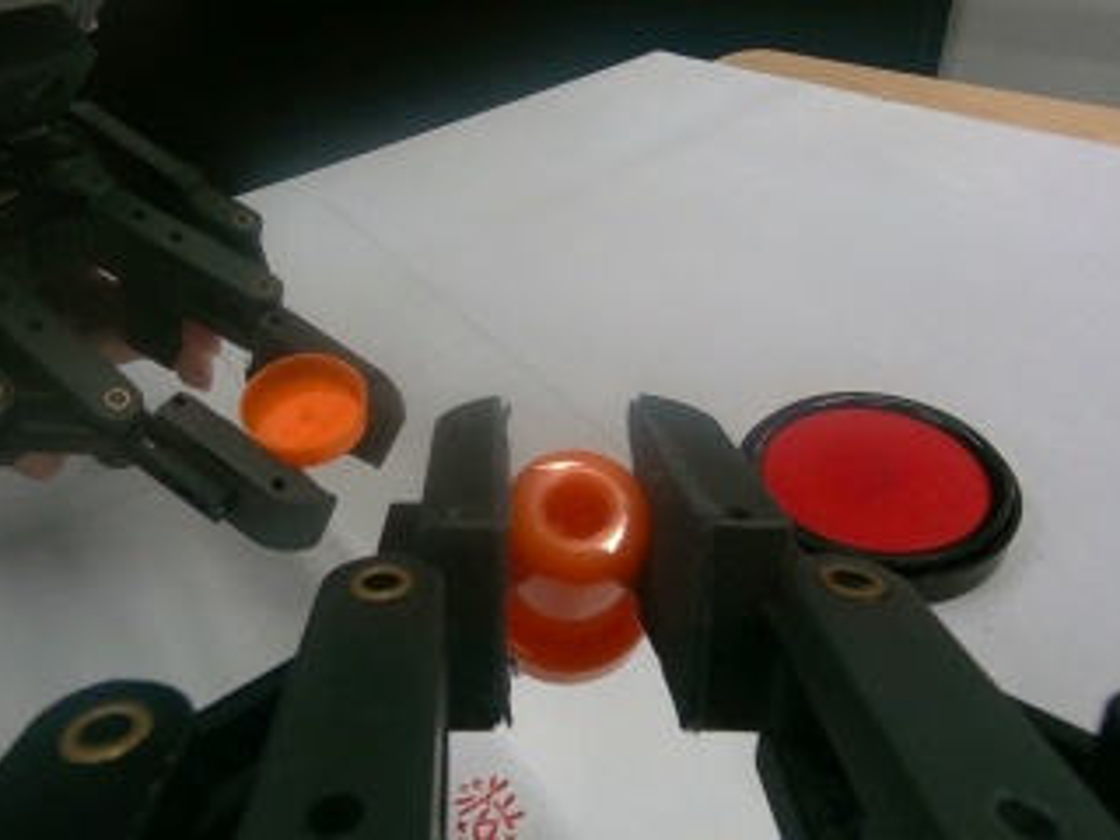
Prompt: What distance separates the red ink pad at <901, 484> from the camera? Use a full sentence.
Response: The estimated depth of the red ink pad at <901, 484> from the camera is 19.8 centimetres.

